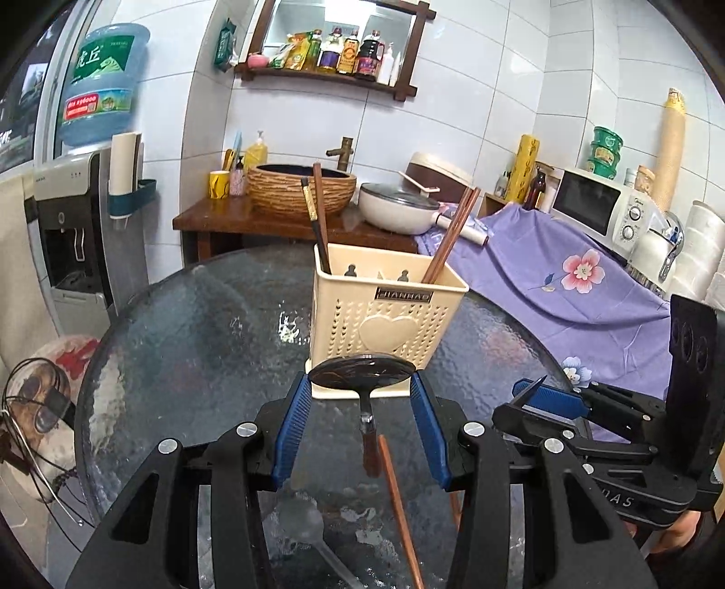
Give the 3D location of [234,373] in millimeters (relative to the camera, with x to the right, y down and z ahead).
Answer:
(-152, 82, 301)

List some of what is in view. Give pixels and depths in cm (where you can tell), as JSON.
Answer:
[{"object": "wood stand", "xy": [253, 222], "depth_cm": 76.1}, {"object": "white microwave", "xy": [598, 206]}, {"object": "big blue water bottle", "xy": [105, 84]}, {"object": "purple flower cloth", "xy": [557, 281], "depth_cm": 75.1}, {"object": "dark wood shelf", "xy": [326, 77], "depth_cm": 82.8}, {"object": "glass lid", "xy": [393, 193]}]

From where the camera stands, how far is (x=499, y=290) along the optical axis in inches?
31.39

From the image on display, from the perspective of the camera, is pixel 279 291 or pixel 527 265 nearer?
pixel 279 291

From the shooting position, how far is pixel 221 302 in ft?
1.337

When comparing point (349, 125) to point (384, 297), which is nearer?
point (384, 297)

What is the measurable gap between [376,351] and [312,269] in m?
0.342

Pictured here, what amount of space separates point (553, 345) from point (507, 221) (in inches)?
23.53

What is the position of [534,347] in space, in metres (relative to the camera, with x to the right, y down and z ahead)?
(0.353, 0.087, 0.485)

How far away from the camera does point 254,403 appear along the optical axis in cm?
27.3

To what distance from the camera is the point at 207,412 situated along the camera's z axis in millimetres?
245

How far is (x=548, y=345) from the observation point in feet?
2.202

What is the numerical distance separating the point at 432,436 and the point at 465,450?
0.044 feet

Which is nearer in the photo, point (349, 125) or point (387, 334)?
point (387, 334)

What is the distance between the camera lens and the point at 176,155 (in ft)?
2.081

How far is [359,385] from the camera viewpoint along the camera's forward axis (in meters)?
0.148

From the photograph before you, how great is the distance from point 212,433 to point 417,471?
21.0 cm

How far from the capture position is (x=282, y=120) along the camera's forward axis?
3.141 ft
